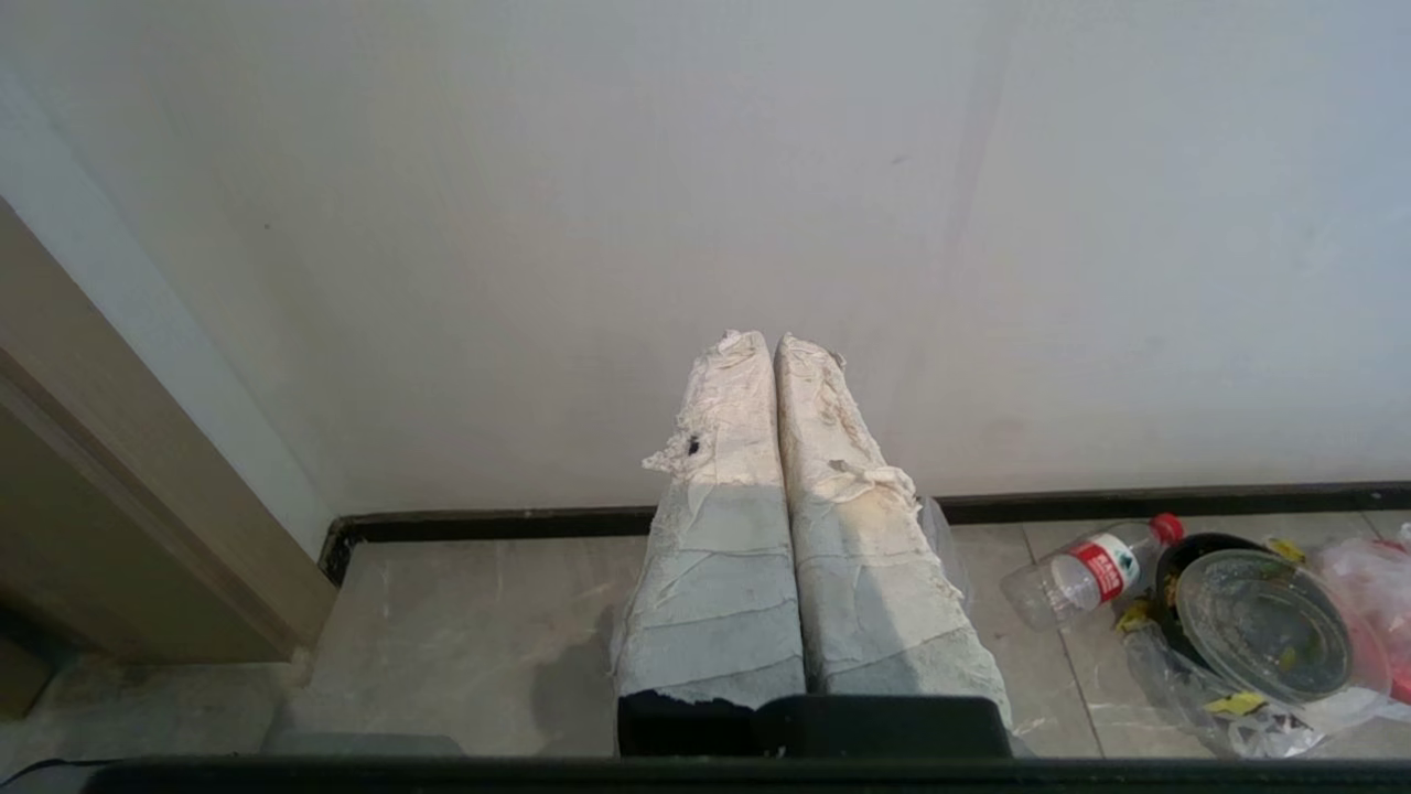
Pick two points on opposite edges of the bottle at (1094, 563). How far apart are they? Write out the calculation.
Physical span ≈ 6.5 cm
Opposite edges: (1083, 539), (1111, 599)
Span in pixels = sqrt((1111 - 1083)^2 + (599 - 539)^2) = 66 px
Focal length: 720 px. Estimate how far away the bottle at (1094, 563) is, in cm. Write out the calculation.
Distance from the camera = focal length * physical span / span in pixels = 720 * 6.5 / 66 = 70.9 cm
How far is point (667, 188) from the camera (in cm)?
53.1
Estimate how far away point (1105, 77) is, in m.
0.477
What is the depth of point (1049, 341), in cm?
65.2
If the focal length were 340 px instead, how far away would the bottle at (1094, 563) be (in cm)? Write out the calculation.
Distance from the camera = focal length * physical span / span in pixels = 340 * 6.5 / 66 = 33.5 cm
